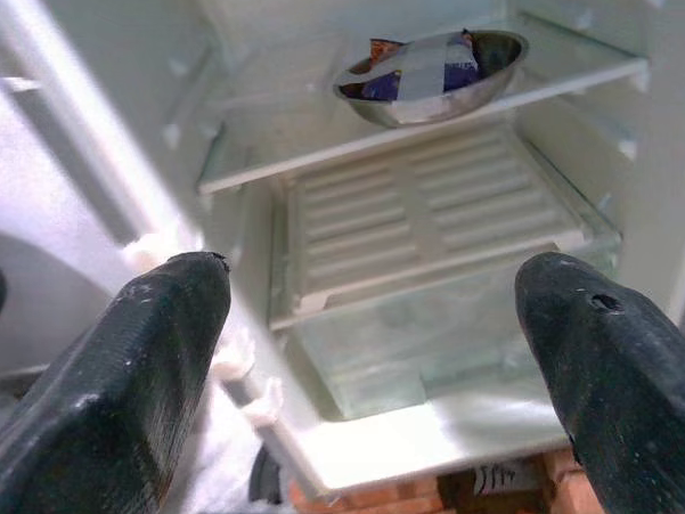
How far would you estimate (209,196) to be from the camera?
1.412 ft

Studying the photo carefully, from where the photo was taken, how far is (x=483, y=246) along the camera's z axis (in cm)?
48.3

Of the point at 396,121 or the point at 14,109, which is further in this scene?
the point at 396,121

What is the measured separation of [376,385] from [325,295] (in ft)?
0.63

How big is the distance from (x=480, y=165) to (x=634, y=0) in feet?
0.82

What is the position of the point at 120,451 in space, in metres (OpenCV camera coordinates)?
(-0.029, 0.026, 0.061)

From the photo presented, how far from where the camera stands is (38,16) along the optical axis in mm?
253

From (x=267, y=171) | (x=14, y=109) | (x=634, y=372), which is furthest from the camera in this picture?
(x=267, y=171)

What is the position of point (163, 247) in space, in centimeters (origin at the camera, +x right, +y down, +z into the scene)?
(-13.0, -0.7, 33.3)

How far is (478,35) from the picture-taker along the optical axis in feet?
1.35

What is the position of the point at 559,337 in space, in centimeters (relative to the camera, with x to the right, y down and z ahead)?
(4.0, 1.5, 8.4)

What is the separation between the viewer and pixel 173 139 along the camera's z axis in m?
0.39

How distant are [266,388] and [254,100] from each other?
27.7 centimetres

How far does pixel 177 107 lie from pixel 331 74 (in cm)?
14.4

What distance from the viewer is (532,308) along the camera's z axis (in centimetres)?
9.1

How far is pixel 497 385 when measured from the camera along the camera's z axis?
2.082 feet

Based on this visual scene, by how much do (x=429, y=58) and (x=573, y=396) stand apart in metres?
0.36

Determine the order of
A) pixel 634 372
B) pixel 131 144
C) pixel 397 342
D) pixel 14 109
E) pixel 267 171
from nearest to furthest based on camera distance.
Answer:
1. pixel 634 372
2. pixel 14 109
3. pixel 131 144
4. pixel 267 171
5. pixel 397 342

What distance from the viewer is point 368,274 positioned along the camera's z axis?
500 millimetres

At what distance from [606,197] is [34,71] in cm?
50.4

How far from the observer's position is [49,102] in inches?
10.07

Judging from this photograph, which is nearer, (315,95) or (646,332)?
(646,332)

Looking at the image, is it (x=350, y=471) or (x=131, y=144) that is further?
(x=350, y=471)
